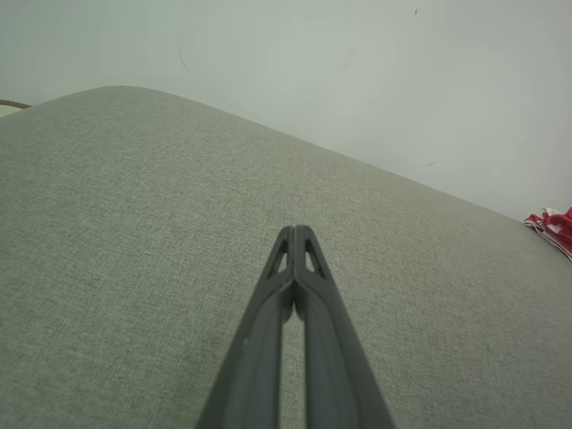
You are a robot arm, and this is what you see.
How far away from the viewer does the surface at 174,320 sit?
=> The surface at 174,320 appears at a camera distance of 16.2 cm.
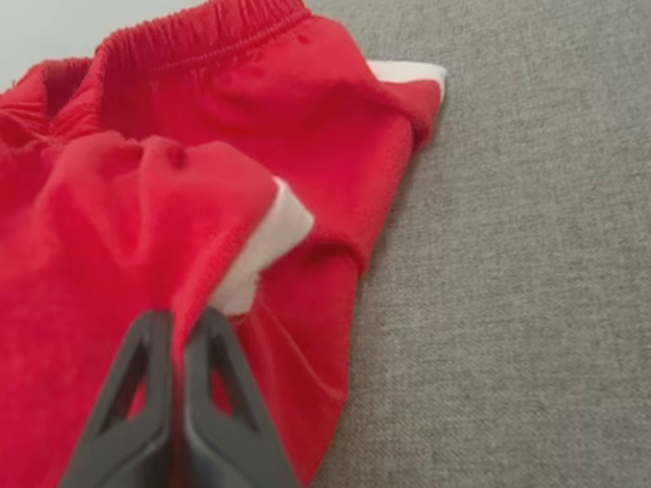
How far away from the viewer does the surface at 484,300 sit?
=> The surface at 484,300 appears at a camera distance of 15.9 cm.
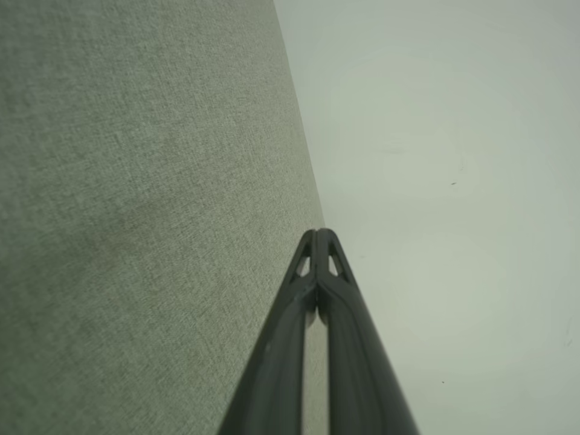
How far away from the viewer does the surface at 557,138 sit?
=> The surface at 557,138 appears at a camera distance of 31.7 cm.
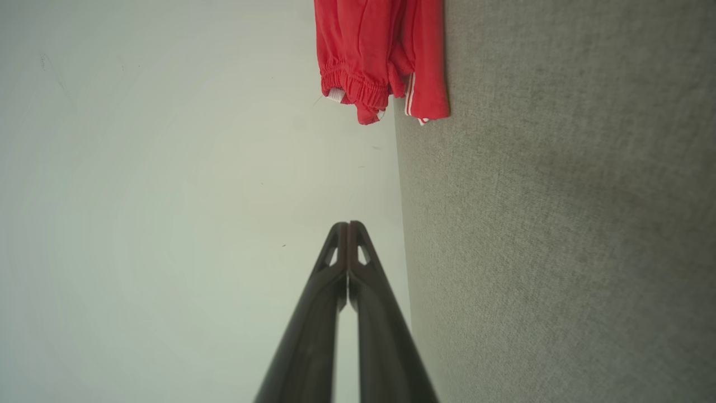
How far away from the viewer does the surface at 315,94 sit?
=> The surface at 315,94 appears at a camera distance of 43.7 cm.
